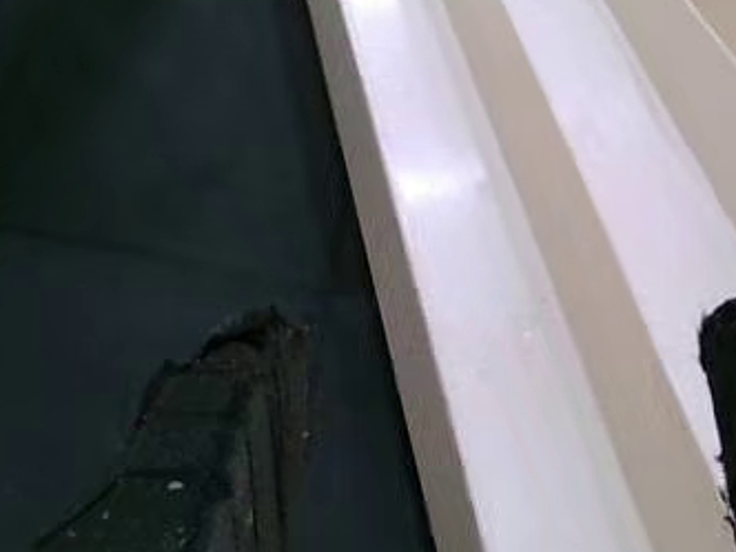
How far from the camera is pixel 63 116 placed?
9.85 inches

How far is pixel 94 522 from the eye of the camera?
0.068m

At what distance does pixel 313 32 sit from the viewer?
0.948 ft

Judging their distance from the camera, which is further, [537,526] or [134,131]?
[134,131]

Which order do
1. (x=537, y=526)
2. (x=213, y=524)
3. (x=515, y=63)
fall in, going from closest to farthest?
(x=213, y=524) → (x=537, y=526) → (x=515, y=63)

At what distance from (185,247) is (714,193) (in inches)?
5.68

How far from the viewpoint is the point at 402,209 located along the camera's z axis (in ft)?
0.631

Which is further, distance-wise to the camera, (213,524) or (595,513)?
(595,513)

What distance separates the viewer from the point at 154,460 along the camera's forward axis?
2.87 inches

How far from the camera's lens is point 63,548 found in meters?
0.066

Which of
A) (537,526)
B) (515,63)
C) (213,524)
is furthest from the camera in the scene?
(515,63)

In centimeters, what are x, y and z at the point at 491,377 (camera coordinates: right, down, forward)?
(2.6, 2.2, 19.1)

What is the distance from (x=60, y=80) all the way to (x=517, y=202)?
13.5cm

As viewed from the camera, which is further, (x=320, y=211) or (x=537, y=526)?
(x=320, y=211)

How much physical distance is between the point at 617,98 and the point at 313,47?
0.097 m

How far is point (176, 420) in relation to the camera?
7.7 cm

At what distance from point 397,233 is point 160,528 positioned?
0.132 meters

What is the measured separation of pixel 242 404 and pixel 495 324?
127mm

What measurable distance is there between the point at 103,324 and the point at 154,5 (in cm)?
12.3

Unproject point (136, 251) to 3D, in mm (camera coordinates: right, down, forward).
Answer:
(-57, -6, 225)

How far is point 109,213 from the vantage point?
0.759ft

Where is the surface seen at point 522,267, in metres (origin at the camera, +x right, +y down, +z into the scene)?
(0.037, -0.002, 0.213)

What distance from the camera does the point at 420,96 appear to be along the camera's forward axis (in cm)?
24.8
